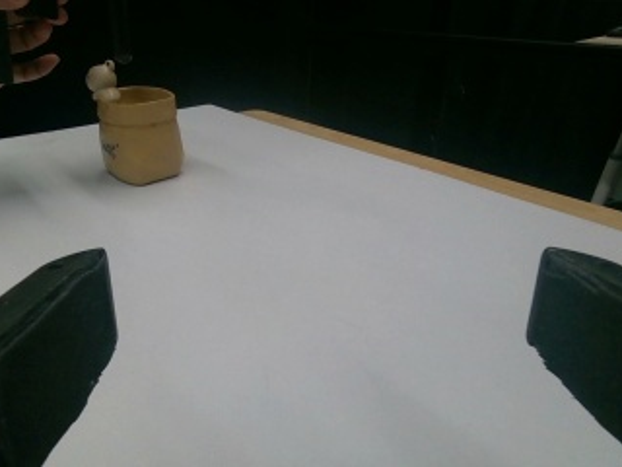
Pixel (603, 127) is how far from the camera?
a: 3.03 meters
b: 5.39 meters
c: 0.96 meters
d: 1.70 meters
d
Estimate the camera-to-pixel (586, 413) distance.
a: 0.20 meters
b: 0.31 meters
a
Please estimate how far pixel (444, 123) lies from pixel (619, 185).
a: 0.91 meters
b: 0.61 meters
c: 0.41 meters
b
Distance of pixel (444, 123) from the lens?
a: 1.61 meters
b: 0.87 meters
a
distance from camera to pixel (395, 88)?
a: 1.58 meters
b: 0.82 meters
a
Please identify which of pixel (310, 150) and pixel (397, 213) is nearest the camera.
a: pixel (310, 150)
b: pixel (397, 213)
b
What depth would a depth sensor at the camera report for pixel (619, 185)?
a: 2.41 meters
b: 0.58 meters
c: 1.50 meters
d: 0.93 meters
c
